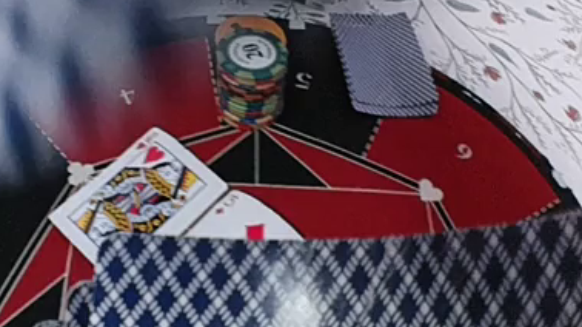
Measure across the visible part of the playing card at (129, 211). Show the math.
Real size: about 8.4 cm
Edge pixels: (81, 252), (195, 157)
Size in the image = sqrt((195 - 81)^2 + (252 - 157)^2) = 148 px
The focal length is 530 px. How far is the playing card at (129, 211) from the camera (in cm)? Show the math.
Depth = focal length * real size / size in the image = 530 * 8.4 / 148 = 30.1 cm
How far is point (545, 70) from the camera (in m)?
0.359
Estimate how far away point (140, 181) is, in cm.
29.3
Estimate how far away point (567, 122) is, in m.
0.334
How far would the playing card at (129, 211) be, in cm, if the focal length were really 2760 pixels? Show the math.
Depth = focal length * real size / size in the image = 2760 * 8.4 / 148 = 156.6 cm
